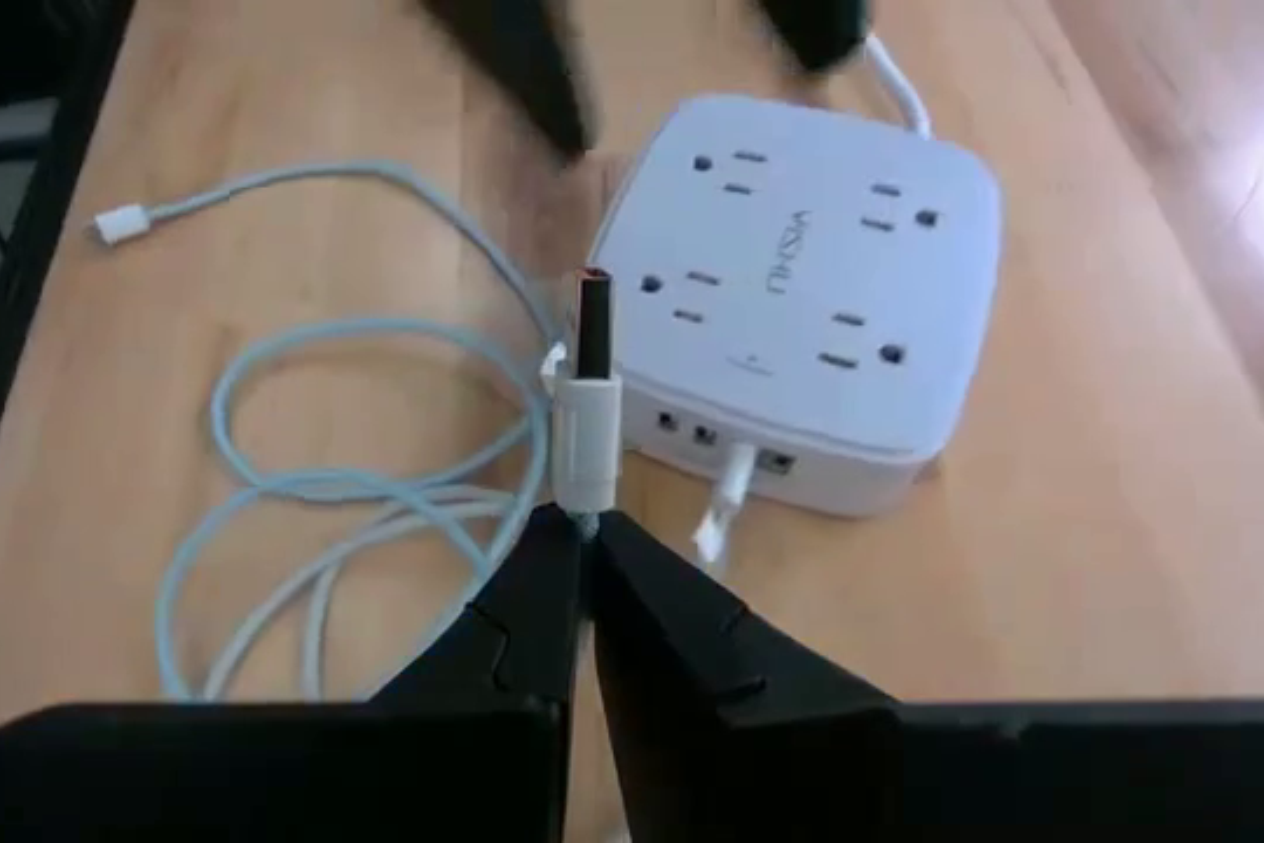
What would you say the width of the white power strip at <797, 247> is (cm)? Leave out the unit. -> 9.9
